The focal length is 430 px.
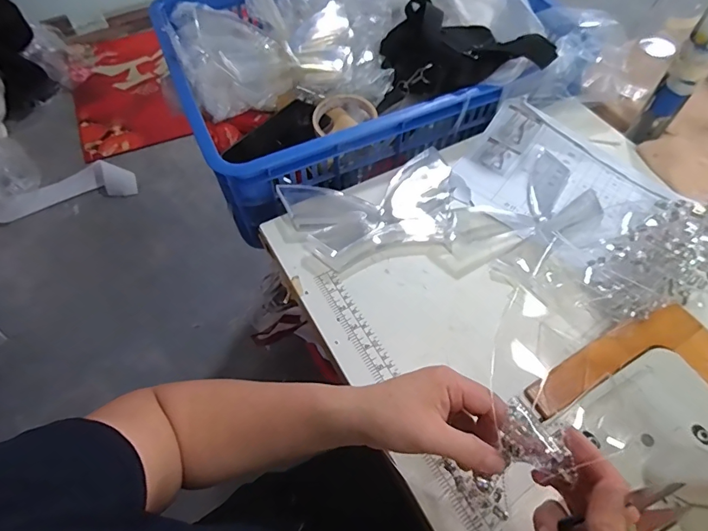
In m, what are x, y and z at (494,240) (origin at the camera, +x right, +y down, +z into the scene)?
(0.167, -0.030, 0.517)

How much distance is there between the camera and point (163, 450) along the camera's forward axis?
0.341 meters

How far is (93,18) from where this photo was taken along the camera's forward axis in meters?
1.714

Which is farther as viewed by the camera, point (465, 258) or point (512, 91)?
point (512, 91)

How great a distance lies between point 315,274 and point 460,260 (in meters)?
0.169

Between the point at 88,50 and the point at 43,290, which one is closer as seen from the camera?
the point at 43,290

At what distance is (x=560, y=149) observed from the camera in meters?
0.600

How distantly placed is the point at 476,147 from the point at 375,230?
0.706 ft

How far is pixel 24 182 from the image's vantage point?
1.367 meters

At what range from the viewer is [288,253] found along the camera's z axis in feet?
1.661

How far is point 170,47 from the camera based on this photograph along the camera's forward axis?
591 millimetres

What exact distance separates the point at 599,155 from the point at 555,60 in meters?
0.141

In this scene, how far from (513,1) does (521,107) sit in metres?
0.181

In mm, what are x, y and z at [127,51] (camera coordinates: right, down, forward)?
(-922, -869, 1768)

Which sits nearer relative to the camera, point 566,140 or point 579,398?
point 579,398

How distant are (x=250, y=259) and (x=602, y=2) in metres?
2.151

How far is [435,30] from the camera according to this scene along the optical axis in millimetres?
559

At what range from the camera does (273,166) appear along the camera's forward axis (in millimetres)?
526

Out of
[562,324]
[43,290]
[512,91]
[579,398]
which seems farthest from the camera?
[43,290]

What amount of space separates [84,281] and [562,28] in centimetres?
133.2

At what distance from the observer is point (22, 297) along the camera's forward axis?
3.977 feet

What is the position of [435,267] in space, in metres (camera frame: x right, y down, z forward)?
(0.095, 0.002, 0.504)

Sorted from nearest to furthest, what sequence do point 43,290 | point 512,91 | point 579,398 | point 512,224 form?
1. point 579,398
2. point 512,224
3. point 512,91
4. point 43,290
